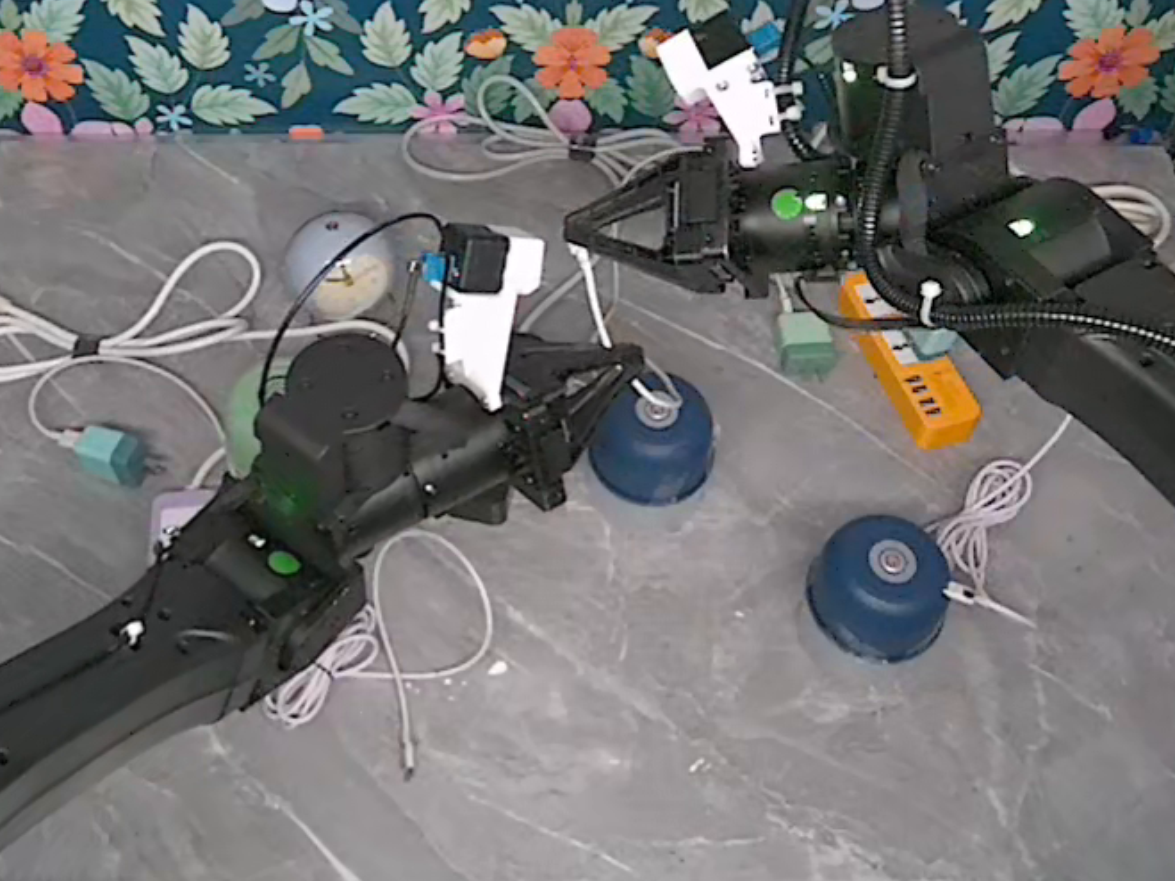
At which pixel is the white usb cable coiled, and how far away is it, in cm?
(997, 491), 96.6 cm
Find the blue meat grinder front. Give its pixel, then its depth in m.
(876, 582), 0.831 m
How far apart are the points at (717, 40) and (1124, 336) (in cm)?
26.7
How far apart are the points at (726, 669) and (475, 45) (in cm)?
58.3
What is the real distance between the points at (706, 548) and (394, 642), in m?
0.241
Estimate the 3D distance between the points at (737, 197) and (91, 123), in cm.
78.9
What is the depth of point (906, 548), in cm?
84.3
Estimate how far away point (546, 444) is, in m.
0.659
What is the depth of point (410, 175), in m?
1.205
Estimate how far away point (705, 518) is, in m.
0.982
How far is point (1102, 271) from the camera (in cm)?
55.1
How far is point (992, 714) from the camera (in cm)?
88.8
